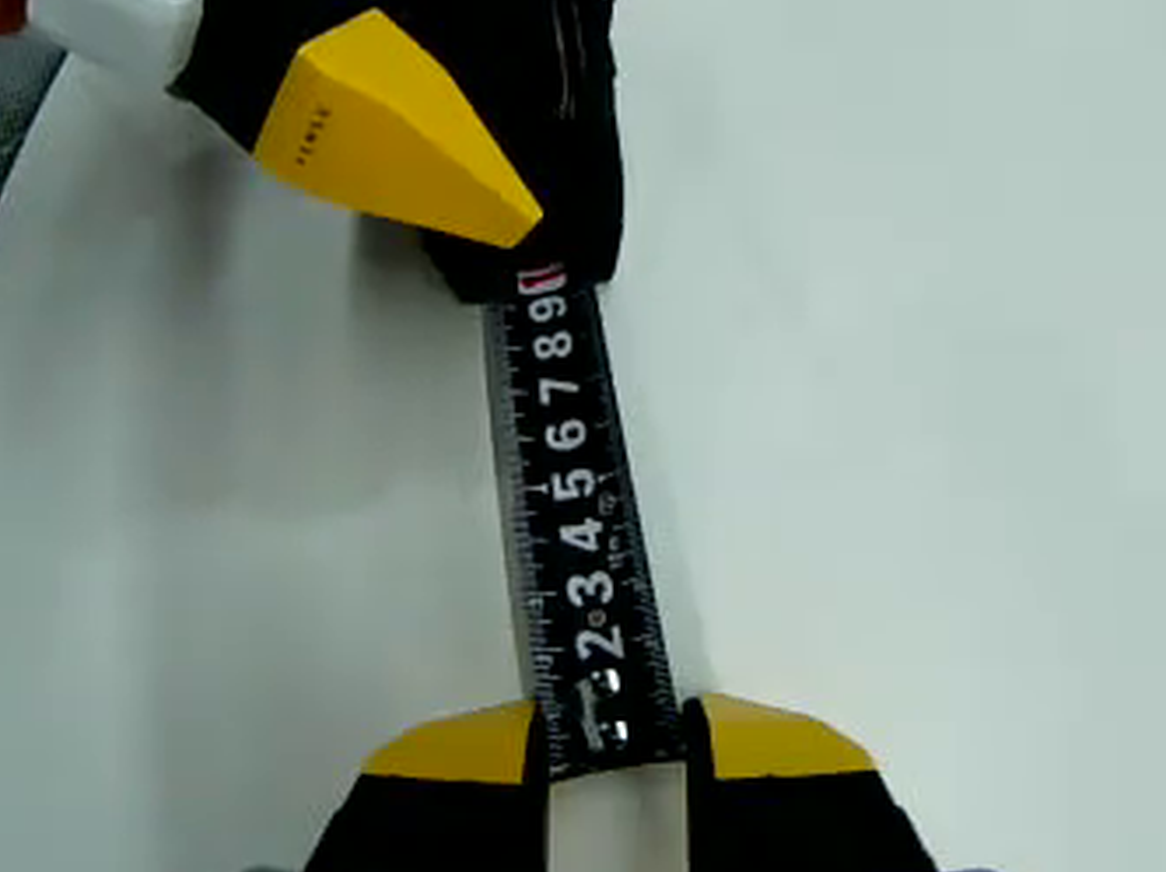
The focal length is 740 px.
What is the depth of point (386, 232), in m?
0.178
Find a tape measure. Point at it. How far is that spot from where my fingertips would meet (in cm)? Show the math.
Where the fingertips would meet: pixel (645, 694), depth ≈ 12.5 cm
Tape measure: pixel (586, 607), depth ≈ 11.7 cm
Forward = object depth − fingertip depth = 11.7 − 12.5 = -0.8 cm
Right of the fingertips ≈ -1.0 cm
Down from the fingertips ≈ -2.0 cm
Total distance = √(forward² + right² + down²) = √((-0.8)² + (-1.0)² + (-2.0)²) = 2.4 cm
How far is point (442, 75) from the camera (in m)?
0.112
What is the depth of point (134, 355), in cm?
16.5
